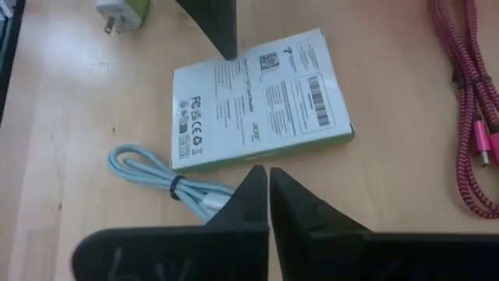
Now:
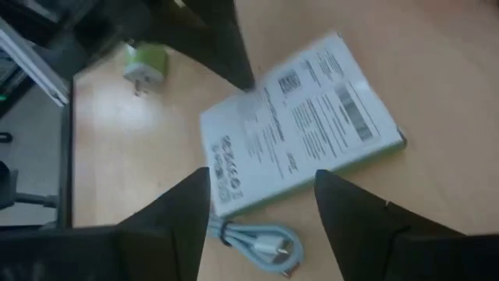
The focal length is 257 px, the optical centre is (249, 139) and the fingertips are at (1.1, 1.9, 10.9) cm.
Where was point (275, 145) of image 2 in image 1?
[243, 115]
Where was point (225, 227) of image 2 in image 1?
[177, 181]
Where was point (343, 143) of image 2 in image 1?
[304, 125]
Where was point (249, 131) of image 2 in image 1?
[221, 97]
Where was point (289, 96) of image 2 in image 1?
[266, 74]
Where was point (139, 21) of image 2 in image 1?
out of view
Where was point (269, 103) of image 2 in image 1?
[246, 75]
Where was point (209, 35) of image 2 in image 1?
out of view
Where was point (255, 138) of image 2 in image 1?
[225, 104]
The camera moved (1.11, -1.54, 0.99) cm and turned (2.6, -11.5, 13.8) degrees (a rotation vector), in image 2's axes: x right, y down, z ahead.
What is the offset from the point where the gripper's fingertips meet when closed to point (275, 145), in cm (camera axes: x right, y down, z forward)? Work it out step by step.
Same point in image 1: (243, 115)
Lens distortion: small
Corrected for the turn = (243, 115) rotated by (-2.6, 11.5, -13.8) degrees = (290, 122)
Disparity in y = 122 - 145 = -23 px
Pixels from centre = 122 - 139 = -17 px
Depth = (focal length * move down - pixels from centre * move ahead) / disparity = (257 * (-1.54) - (-17) * 0.99) / (-23) = (-395.78 - (-16.83)) / (-23) = -378.95 / (-23) = 16.5 cm
Right of the camera = (x - centre x) * depth / focal length = (275 - 249) * 16.5 / 257 = 1.7 cm
Down from the camera = (y - centre y) * depth / focal length = (145 - 139) * 16.5 / 257 = 0.4 cm
From the fingertips = (right, down, depth) - fingertips = (1.7, 0.4, 16.5) - (1.1, 1.9, 10.9) = (0.6, -1.5, 5.6) cm
Between the fingers? no
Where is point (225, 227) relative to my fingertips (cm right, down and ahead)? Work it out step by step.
Same point in image 1: (177, 181)
Lens distortion: small
Corrected for the turn = (177, 181) rotated by (-2.6, 11.5, -13.8) degrees = (243, 201)
Disparity in y = 201 - 227 = -26 px
Pixels from centre = 201 - 139 = 62 px
Depth = (focal length * move down - pixels from centre * move ahead) / disparity = (257 * (-1.54) - 62 * 0.99) / (-26) = (-395.78 - 61.38) / (-26) = -457.16 / (-26) = 17.6 cm
Right of the camera = (x - centre x) * depth / focal length = (225 - 249) * 17.6 / 257 = -1.6 cm
Down from the camera = (y - centre y) * depth / focal length = (227 - 139) * 17.6 / 257 = 6.0 cm
From the fingertips = (right, down, depth) - fingertips = (-1.6, 6.0, 17.6) - (1.1, 1.9, 10.9) = (-2.7, 4.1, 6.7) cm
Between the fingers? no
